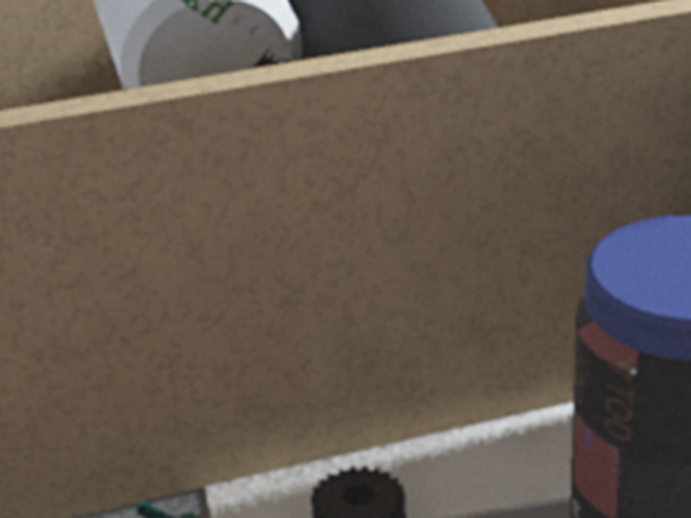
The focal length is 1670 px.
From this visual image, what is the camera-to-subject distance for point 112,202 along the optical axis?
59.1 centimetres

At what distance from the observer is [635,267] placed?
50.6 cm

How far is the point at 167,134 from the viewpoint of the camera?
58.4 centimetres

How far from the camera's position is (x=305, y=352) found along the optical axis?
2.121 ft

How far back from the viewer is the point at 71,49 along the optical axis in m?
0.825

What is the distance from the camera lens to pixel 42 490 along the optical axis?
0.643 meters

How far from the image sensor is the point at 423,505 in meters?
0.647

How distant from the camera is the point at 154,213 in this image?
23.53 inches

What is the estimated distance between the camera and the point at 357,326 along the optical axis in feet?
2.124
